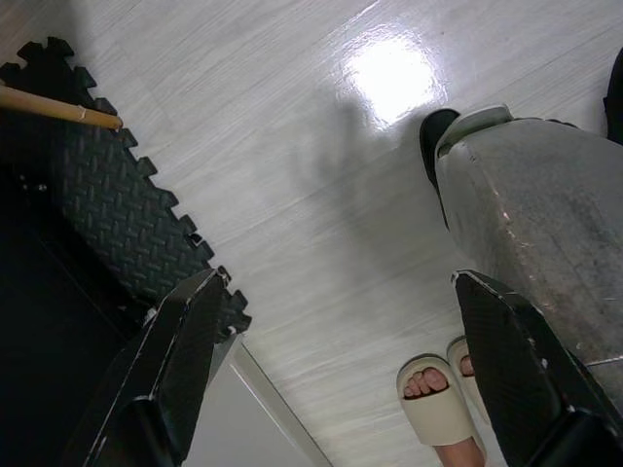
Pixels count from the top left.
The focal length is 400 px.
Comparing how far pixel (278, 272) and pixel (465, 100) are from the camera, the farther is pixel (278, 272).
The distance between the lens and the pale floor at (293, 147) is 60.9 cm.
The z-distance from the camera to the dark foam mat at (107, 215) is 66.7 cm.
